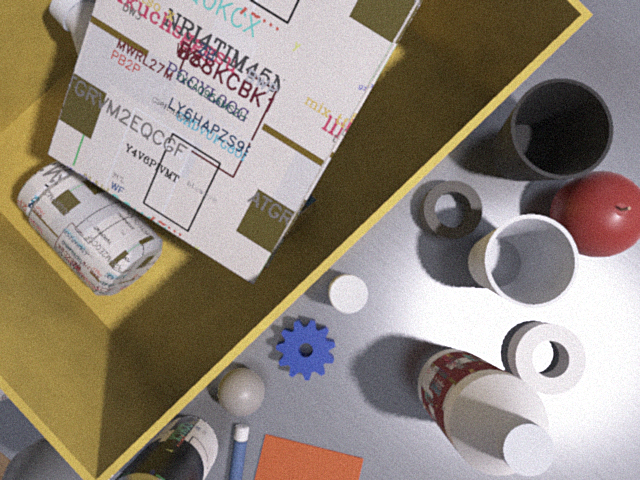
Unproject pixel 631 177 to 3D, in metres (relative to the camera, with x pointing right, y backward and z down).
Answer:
(0.287, -0.469, -0.058)

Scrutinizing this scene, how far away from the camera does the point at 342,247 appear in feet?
0.964

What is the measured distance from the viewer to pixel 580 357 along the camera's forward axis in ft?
1.444

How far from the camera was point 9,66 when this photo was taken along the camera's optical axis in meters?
0.411

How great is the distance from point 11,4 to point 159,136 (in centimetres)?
16.7

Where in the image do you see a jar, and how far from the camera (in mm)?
(89,228), 393 mm

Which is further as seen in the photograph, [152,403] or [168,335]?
[168,335]

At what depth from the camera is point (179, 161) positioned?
1.061 ft

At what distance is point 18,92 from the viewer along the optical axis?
0.442 m

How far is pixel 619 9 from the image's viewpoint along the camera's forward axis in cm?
47.8

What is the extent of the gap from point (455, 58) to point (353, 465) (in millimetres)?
373

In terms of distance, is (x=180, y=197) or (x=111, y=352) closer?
(x=180, y=197)

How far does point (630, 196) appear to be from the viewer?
40.1 cm

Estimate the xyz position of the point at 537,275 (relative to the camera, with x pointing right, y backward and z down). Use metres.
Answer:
(0.184, -0.429, 0.030)

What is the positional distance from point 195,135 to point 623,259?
0.394 meters

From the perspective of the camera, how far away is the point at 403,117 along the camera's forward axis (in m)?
0.468

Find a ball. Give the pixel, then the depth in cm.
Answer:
(241, 392), 41.7 cm

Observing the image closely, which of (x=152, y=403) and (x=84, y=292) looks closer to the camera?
(x=152, y=403)

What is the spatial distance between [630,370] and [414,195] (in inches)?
9.86
